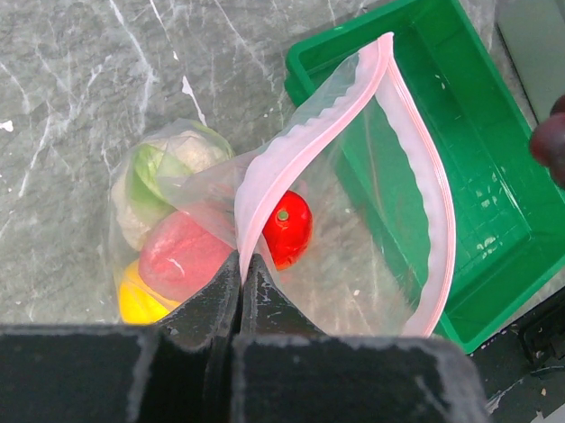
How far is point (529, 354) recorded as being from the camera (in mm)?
510

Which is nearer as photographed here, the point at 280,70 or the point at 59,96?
the point at 59,96

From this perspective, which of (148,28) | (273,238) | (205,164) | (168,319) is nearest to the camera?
(168,319)

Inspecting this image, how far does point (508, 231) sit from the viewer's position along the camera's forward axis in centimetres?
53.6

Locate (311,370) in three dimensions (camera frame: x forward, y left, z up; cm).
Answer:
(3.2, -0.2, -1.3)

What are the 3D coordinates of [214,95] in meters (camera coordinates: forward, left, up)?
(0.426, 0.075, 0.128)

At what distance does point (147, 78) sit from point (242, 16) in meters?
0.138

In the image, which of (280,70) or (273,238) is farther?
(280,70)

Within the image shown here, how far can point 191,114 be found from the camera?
1.362ft

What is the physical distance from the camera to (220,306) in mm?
91

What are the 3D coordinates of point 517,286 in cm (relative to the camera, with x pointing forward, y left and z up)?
(46.8, -27.6, -8.9)

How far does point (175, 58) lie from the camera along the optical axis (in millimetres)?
417

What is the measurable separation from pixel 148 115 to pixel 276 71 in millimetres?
157

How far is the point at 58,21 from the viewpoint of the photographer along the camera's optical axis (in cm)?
38.3

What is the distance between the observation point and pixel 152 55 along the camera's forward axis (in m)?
0.410

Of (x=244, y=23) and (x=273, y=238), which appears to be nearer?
(x=273, y=238)

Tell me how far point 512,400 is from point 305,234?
16.71 inches

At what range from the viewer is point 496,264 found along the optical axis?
0.520 meters

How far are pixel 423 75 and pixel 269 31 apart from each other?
0.215 m

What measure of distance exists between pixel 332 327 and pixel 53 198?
0.317 metres

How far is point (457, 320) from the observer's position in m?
0.460

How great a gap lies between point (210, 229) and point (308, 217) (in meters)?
0.068

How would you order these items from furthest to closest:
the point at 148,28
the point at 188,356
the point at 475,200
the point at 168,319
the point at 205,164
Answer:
the point at 475,200
the point at 148,28
the point at 205,164
the point at 168,319
the point at 188,356
